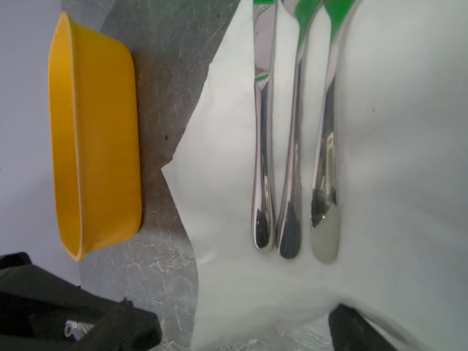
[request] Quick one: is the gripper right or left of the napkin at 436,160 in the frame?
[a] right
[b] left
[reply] [b] left
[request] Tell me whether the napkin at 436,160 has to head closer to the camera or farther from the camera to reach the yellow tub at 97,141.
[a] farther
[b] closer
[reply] [a] farther
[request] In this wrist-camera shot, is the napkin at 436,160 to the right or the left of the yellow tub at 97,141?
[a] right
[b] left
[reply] [a] right
